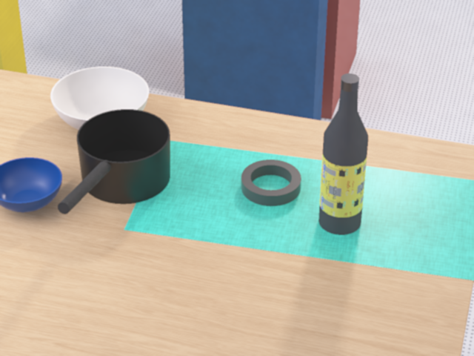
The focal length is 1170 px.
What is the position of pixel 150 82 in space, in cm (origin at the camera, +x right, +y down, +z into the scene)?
(-30.4, -33.6, 414.1)

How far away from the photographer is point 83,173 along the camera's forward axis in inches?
84.38

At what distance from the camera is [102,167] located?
205.7 centimetres

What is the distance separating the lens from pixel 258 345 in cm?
184.9

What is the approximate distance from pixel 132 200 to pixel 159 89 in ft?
6.60

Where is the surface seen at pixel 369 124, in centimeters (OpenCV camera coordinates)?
(44.6, -18.0, 394.2)

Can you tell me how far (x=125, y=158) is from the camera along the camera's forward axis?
223.5 centimetres

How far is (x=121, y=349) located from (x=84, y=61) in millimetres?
2536

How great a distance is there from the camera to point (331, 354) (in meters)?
1.83

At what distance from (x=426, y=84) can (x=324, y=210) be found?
2.19m

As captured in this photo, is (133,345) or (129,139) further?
(129,139)

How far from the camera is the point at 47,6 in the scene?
4.57m

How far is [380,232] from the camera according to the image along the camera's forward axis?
2.07 meters

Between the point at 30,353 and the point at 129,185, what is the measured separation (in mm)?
397

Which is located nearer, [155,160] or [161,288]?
[161,288]

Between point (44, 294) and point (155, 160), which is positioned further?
point (155, 160)

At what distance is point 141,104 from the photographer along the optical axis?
233.3 centimetres
